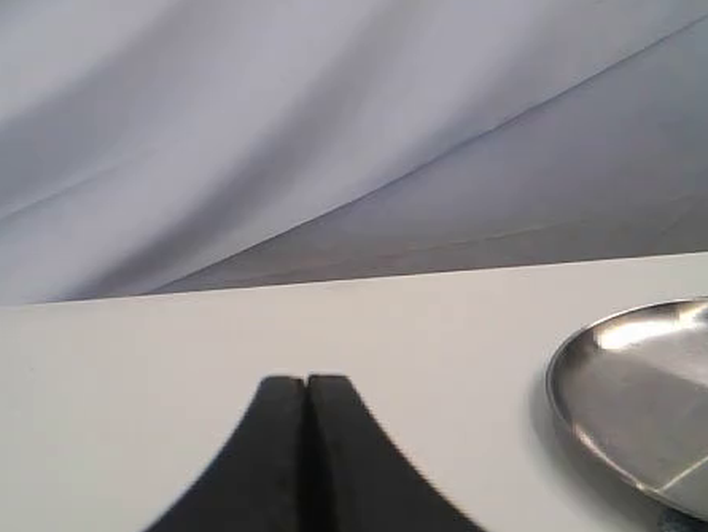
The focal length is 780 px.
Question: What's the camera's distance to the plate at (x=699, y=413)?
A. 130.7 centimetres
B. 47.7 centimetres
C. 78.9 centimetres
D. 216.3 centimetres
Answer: B

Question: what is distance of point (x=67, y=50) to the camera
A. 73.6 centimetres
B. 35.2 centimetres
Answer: A

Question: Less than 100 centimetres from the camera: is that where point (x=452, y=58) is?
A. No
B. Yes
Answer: B

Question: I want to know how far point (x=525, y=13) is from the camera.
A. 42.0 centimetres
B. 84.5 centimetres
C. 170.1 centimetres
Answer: B

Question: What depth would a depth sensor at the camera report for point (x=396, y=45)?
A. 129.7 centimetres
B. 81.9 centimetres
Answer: B

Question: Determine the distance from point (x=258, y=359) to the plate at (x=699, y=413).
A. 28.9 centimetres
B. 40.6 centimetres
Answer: A

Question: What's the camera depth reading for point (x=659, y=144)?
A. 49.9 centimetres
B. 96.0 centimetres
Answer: B

